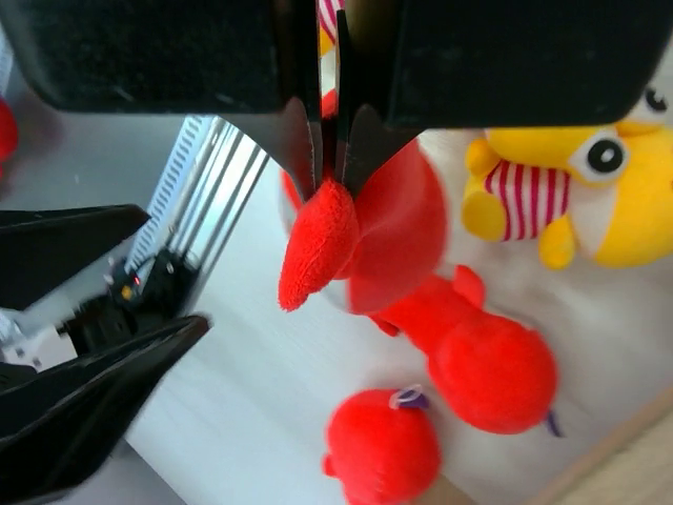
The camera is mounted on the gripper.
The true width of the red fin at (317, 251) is 1.9cm.
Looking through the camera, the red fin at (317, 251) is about 12.5cm away.
